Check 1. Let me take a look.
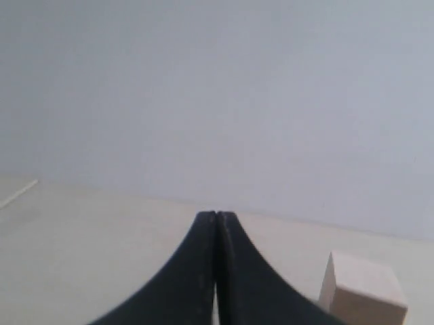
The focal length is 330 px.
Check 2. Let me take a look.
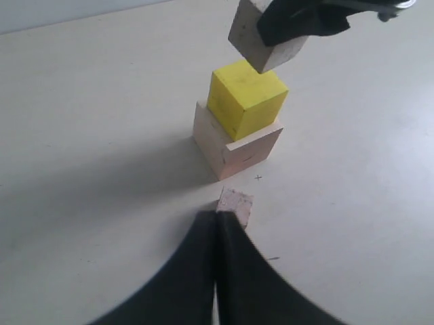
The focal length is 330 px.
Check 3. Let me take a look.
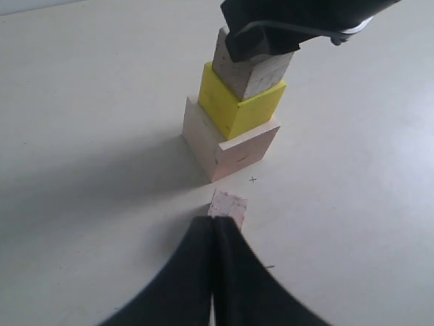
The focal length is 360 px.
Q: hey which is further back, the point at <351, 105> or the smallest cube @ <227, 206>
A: The point at <351, 105>
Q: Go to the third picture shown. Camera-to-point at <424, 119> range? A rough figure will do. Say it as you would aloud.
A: Twenty-two inches
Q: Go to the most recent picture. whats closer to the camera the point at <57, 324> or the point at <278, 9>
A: The point at <278, 9>
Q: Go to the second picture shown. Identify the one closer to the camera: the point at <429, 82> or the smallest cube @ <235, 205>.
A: The smallest cube @ <235, 205>
